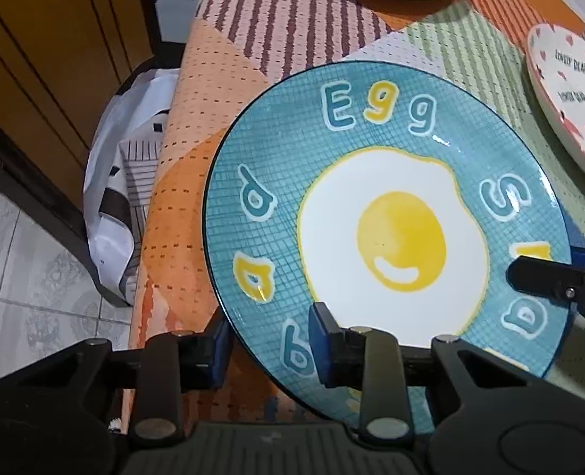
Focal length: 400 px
[request] Can you tell how far the plastic bag at <126, 191> is from the camera?
1: 7.9 centimetres 2: 46.0 centimetres 3: 25.6 centimetres 4: 14.2 centimetres
[reply] 2: 46.0 centimetres
[request] Depth to the spot at <168, 403>, please.
1: 13.7 centimetres 2: 27.1 centimetres 3: 6.9 centimetres 4: 53.8 centimetres
[reply] 3: 6.9 centimetres
[request] how far is it the spot at <289, 225> to the plastic bag at <126, 191>
1: 54.3 centimetres 2: 21.6 centimetres 3: 13.6 centimetres 4: 34.2 centimetres
[reply] 4: 34.2 centimetres
[request] How far away does the spot at <189, 68> sit from the point where this was shot?
1: 34.1 centimetres 2: 22.9 centimetres 3: 15.4 centimetres
[reply] 2: 22.9 centimetres
[request] What depth does the camera see the spot at <327, 342> at?
1: 51.3 centimetres 2: 11.2 centimetres 3: 109.8 centimetres 4: 24.0 centimetres
[reply] 2: 11.2 centimetres
